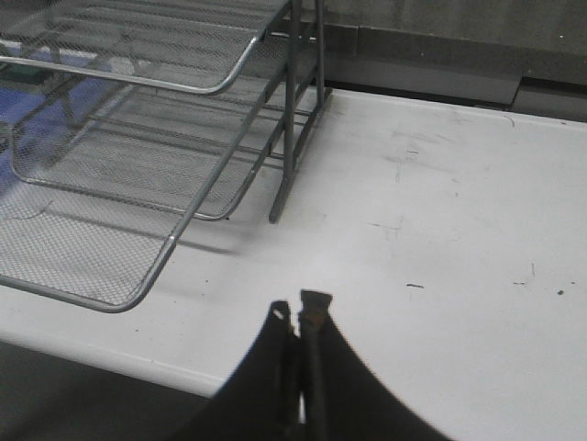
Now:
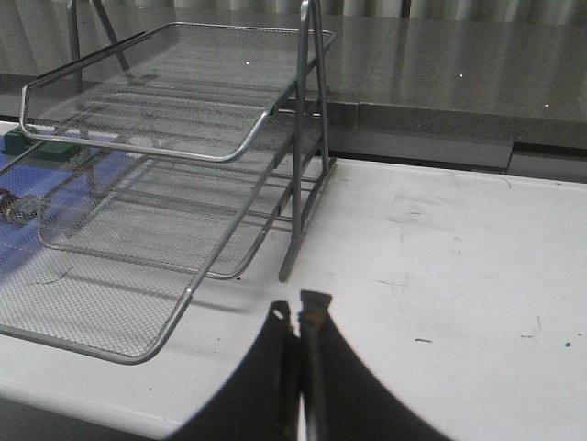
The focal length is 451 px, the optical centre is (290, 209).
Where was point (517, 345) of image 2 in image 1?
[510, 292]
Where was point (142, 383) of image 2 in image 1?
[128, 325]
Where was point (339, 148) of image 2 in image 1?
[337, 77]
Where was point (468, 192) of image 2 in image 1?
[469, 129]
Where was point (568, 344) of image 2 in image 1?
[560, 293]
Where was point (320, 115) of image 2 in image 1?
[316, 39]
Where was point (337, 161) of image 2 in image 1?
[334, 92]
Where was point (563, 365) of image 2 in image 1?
[555, 313]
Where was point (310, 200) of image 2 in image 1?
[303, 136]
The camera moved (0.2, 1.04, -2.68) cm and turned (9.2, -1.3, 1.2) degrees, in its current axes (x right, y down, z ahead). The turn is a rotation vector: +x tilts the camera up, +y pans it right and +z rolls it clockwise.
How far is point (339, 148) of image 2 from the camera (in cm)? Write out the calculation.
In image 1: (337, 77)
Lens distortion: small
Corrected for the turn = (337, 77) rotated by (-9.2, 1.3, -1.2) degrees = (344, 151)
Disparity in x = 344 - 339 = 5 px, too small to triangulate
Depth ≈ 71.7 cm
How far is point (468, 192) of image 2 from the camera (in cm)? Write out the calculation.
In image 1: (469, 129)
Lens distortion: small
Corrected for the turn = (469, 129) rotated by (-9.2, 1.3, -1.2) degrees = (477, 198)
Disparity in x = 477 - 468 = 9 px, too small to triangulate
Depth ≈ 63.2 cm
